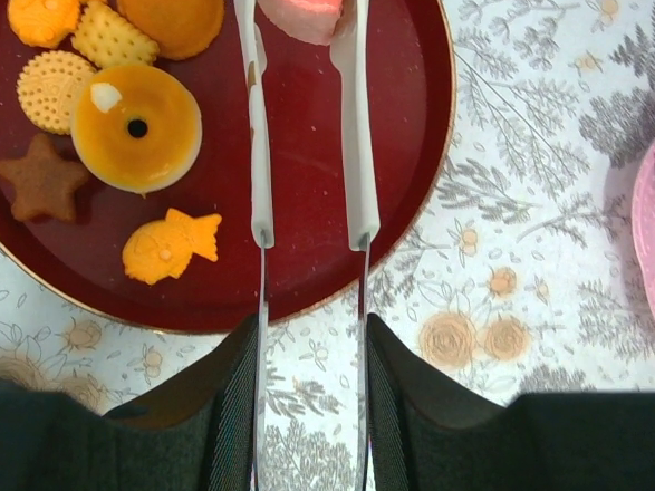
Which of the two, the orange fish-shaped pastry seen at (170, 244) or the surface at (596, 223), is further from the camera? surface at (596, 223)
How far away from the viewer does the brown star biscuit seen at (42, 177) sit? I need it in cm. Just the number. 27.1
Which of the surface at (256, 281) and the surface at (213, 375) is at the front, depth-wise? surface at (213, 375)
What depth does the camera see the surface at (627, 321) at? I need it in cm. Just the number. 33.8
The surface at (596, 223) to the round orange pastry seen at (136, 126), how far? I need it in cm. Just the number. 30.8
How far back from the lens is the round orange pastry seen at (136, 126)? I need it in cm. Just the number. 27.2
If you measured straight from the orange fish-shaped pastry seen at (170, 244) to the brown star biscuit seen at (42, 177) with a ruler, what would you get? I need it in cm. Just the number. 8.0
